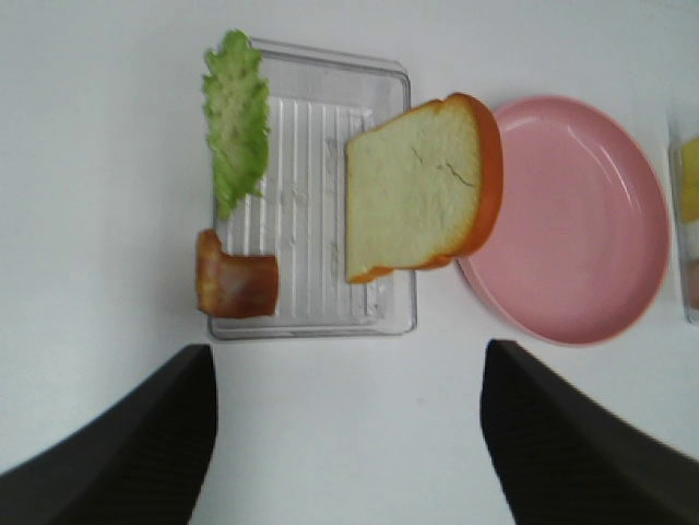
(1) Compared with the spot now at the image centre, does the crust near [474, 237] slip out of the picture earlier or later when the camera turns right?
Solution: Later.
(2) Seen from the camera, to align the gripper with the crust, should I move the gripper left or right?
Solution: Right.
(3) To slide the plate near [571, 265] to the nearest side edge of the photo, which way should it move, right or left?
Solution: Right.
